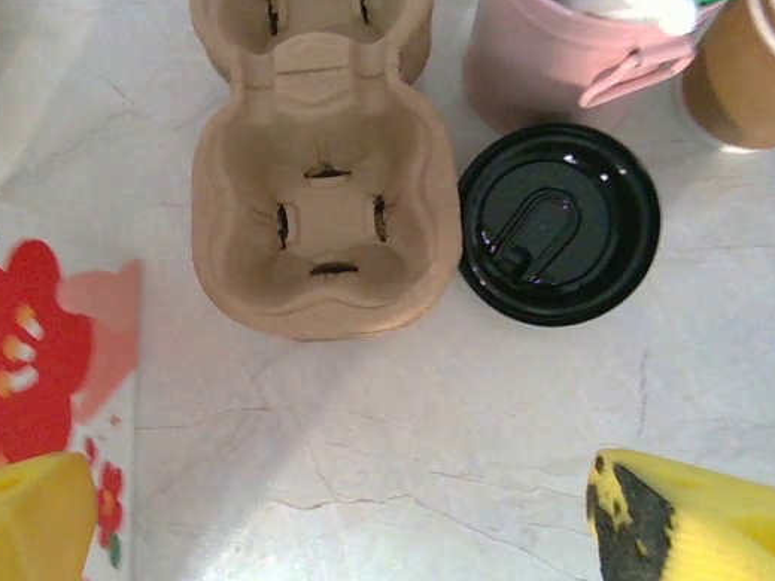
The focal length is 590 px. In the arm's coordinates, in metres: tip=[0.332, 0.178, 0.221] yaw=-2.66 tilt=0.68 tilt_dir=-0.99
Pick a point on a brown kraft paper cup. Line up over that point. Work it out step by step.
Brown kraft paper cup: at (762, 58)
Going straight down, the gripper lands at: (372, 420)
Gap right in the picture ~ 0.156 m
Gap up in the picture ~ 0.137 m
Picture right, in the arm's axes = (cos(yaw), sin(yaw)) = (cos(-2.66), sin(-2.66)) = (-0.886, -0.463)
Picture up, in the arm's axes = (-sin(yaw), cos(yaw)) = (0.463, -0.886)
Move = gap right * picture right + gap up * picture up = 0.156 * (-0.886, -0.463) + 0.137 * (0.463, -0.886) = (-0.075, -0.194) m
New position = tip + move = (0.332, 0.178) + (-0.075, -0.194) = (0.257, -0.016) m
Length of the move = sqrt((-0.075)**2 + (-0.194)**2) = 0.208 m
Lined up to begin with (within 0.02 m)? 0.208 >= 0.02, so no
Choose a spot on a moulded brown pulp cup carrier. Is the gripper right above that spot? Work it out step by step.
Moulded brown pulp cup carrier: at (309, 200)
Going straight down, the gripper lands at: (372, 420)
Gap right in the picture ~ -0.026 m
Gap up in the picture ~ 0.102 m
Picture right, in the arm's axes = (cos(yaw), sin(yaw)) = (cos(-2.66), sin(-2.66)) = (-0.886, -0.463)
Picture up, in the arm's axes = (-sin(yaw), cos(yaw)) = (0.463, -0.886)
Move = gap right * picture right + gap up * picture up = -0.026 * (-0.886, -0.463) + 0.102 * (0.463, -0.886) = (0.070, -0.078) m
New position = tip + move = (0.332, 0.178) + (0.070, -0.078) = (0.402, 0.100) m
Length of the move = sqrt(0.070**2 + (-0.078)**2) = 0.105 m
Lined up (within 0.02 m)? 0.105 >= 0.02, so no
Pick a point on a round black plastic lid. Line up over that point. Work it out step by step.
Round black plastic lid: at (559, 224)
Going straight down, the gripper lands at: (372, 420)
Gap right in the picture ~ 0.090 m
Gap up in the picture ~ 0.090 m
Picture right, in the arm's axes = (cos(yaw), sin(yaw)) = (cos(-2.66), sin(-2.66)) = (-0.886, -0.463)
Picture up, in the arm's axes = (-sin(yaw), cos(yaw)) = (0.463, -0.886)
Move = gap right * picture right + gap up * picture up = 0.090 * (-0.886, -0.463) + 0.090 * (0.463, -0.886) = (-0.038, -0.121) m
New position = tip + move = (0.332, 0.178) + (-0.038, -0.121) = (0.294, 0.057) m
Length of the move = sqrt((-0.038)**2 + (-0.121)**2) = 0.127 m
Lined up to begin with (within 0.02 m)? 0.127 >= 0.02, so no
